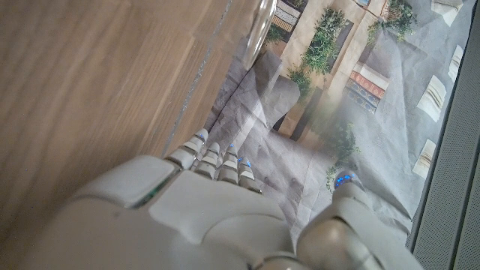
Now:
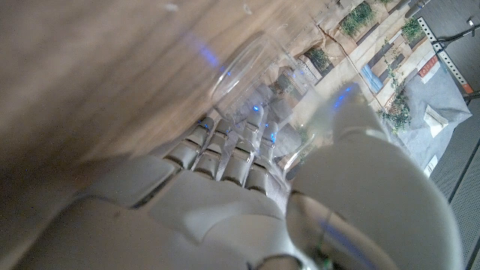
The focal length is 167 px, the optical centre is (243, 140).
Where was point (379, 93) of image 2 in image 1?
[370, 3]
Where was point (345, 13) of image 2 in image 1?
out of view
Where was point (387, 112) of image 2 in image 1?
[385, 20]
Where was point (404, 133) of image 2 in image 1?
[413, 35]
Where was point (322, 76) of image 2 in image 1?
[300, 12]
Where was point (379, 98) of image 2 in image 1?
[371, 9]
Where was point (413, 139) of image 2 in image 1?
[425, 37]
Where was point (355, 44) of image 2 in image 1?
out of view
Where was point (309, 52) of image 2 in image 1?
out of view
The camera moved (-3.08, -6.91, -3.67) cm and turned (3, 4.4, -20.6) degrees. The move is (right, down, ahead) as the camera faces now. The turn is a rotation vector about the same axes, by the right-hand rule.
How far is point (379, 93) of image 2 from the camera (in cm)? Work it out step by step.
Same point in image 1: (370, 3)
Lens distortion: small, but non-square pixels can throw off triangulation
Depth ~ 78.0 cm
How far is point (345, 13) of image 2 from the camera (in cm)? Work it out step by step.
Same point in image 1: out of view, so can't triangulate
Depth ~ 78.9 cm
